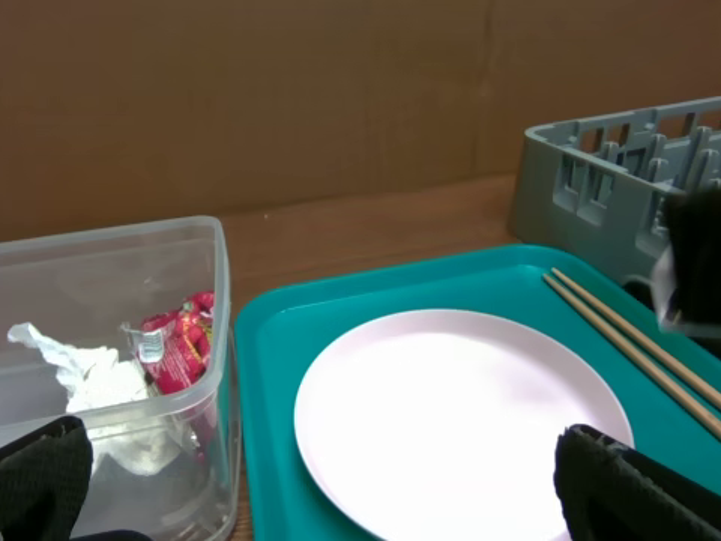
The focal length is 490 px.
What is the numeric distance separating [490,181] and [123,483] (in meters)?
0.560

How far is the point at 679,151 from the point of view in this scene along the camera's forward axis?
1.807 ft

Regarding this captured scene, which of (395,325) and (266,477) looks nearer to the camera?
(266,477)

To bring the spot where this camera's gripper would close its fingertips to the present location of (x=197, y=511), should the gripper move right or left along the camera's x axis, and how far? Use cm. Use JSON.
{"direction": "left", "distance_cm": 7.4}

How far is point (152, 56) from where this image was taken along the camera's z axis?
49.8 centimetres

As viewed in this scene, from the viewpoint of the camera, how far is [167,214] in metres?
0.586

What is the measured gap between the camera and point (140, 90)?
512 millimetres

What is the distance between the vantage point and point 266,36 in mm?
515

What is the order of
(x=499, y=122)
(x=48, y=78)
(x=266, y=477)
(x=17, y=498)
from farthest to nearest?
(x=499, y=122)
(x=48, y=78)
(x=266, y=477)
(x=17, y=498)

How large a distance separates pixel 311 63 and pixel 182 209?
0.231m

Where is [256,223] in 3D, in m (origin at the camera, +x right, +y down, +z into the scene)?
(-0.123, -0.056, 0.568)

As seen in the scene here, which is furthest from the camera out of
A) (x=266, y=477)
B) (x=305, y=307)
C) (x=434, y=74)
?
(x=434, y=74)

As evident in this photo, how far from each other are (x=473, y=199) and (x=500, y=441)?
372mm

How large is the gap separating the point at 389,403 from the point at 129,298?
0.652 ft

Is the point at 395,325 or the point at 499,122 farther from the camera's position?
the point at 499,122

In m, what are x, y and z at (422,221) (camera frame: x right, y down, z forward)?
(0.069, -0.055, 0.554)

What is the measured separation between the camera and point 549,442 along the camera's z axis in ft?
0.920

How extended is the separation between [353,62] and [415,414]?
408mm

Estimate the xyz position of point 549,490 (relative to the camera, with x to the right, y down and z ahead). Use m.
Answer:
(0.096, 0.113, 0.255)

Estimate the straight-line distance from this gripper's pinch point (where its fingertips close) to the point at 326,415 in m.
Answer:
0.207

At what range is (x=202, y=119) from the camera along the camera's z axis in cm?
54.1

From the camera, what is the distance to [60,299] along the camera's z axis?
33.1cm

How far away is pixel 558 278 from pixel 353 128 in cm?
29.5

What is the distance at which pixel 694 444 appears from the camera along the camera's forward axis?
28.6 cm

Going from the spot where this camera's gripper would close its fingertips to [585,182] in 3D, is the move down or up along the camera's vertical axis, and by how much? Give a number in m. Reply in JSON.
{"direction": "up", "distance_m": 0.108}

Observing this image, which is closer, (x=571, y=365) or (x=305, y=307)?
(x=571, y=365)

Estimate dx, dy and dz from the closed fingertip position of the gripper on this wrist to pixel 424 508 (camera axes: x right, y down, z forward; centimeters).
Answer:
(4.0, 8.7, 15.4)
